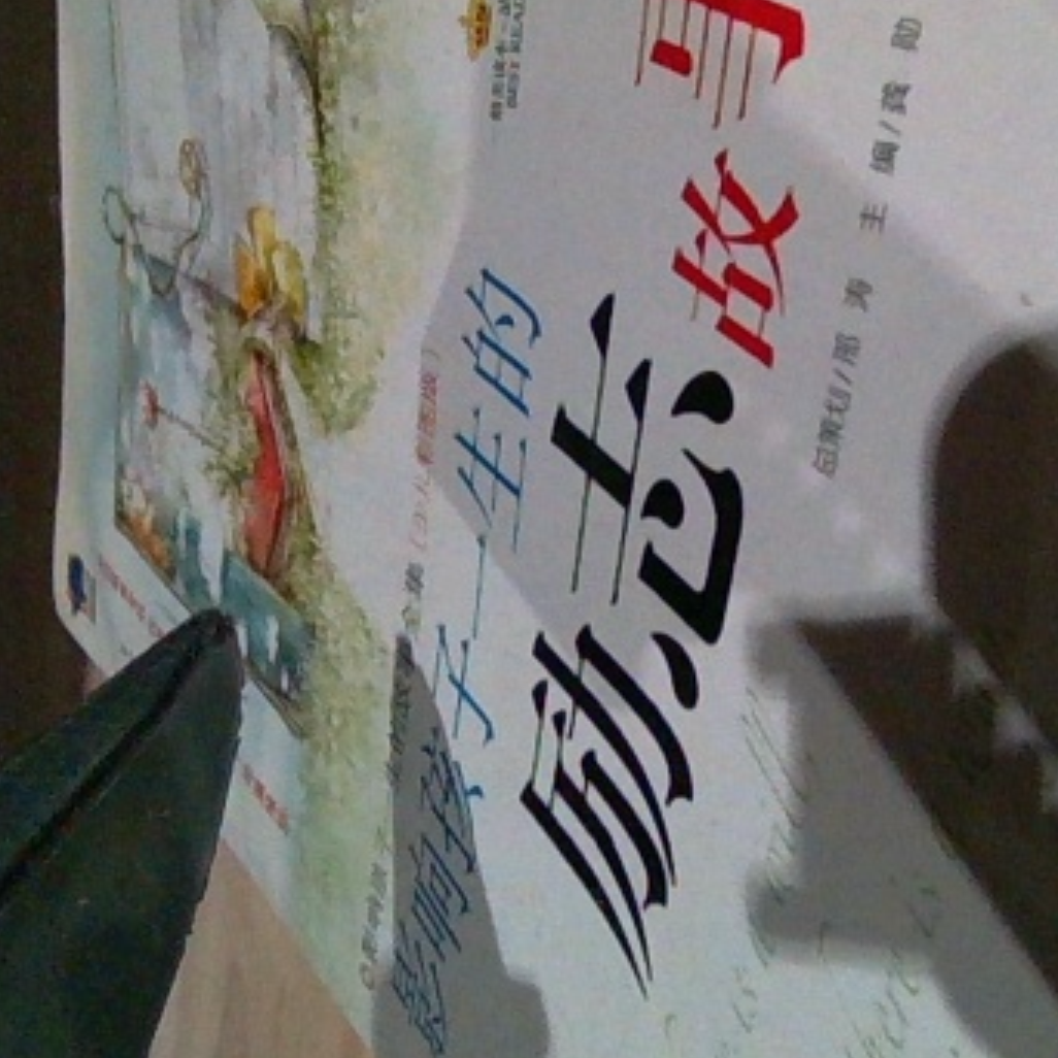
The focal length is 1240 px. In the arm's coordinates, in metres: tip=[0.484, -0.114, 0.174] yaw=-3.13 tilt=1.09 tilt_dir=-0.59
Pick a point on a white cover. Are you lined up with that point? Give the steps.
White cover: at (945, 184)
Where the gripper would land if it went straight down: (731, 658)
Offset right in the image ≈ 0.027 m
Offset up in the image ≈ 0.035 m
Image right, in the arm's axes = (cos(yaw), sin(yaw)) = (cos(-3.13), sin(-3.13)) = (-1.000, -0.012)
Image up, in the arm's axes = (-sin(yaw), cos(yaw)) = (0.012, -1.000)
Move = offset right · image right + offset up · image up = 0.027 · (-1.000, -0.012) + 0.035 · (0.012, -1.000) = (-0.027, -0.035) m
Goal = tip + move = (0.484, -0.114) + (-0.027, -0.035) = (0.457, -0.149) m
Distance to move = √((-0.027)² + (-0.035)²) = 0.044 m
Lined up (within 0.02 m)? 0.044 ≥ 0.02, so no
